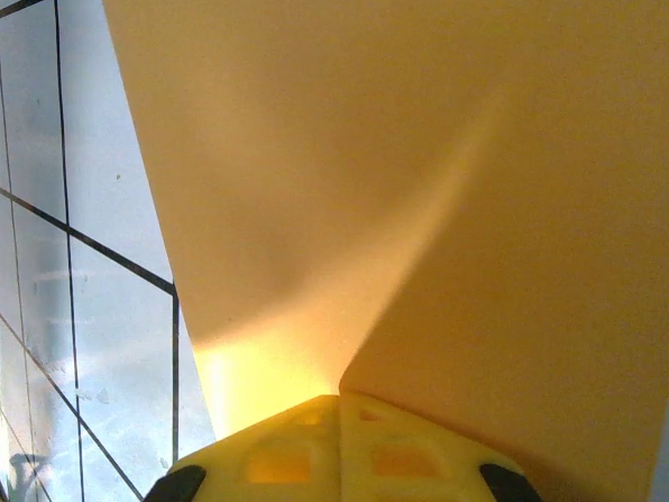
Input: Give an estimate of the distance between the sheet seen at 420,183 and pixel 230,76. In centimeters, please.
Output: 5.6cm
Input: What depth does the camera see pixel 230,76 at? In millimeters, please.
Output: 101mm
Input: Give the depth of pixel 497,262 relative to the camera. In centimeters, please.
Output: 6.6cm
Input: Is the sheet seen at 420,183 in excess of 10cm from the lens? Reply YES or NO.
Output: NO
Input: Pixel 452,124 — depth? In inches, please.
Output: 2.7in
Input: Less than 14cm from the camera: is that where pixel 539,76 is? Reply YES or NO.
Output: YES
